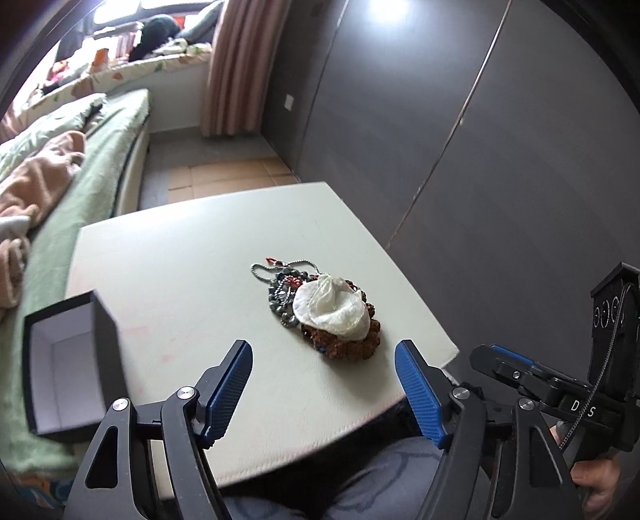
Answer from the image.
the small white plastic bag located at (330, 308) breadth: 0.077 m
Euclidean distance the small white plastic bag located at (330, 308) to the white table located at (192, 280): 0.154 m
